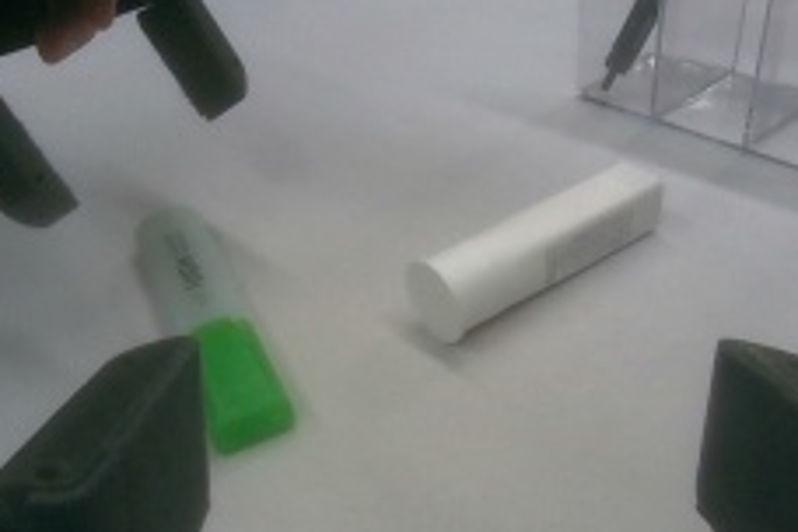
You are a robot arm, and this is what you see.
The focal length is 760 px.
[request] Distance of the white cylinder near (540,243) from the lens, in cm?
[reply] 22.8 centimeters
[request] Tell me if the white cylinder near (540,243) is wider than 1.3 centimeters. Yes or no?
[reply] Yes
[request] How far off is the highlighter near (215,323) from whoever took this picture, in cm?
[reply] 22.9 centimeters
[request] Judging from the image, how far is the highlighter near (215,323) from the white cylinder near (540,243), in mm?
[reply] 101 millimeters
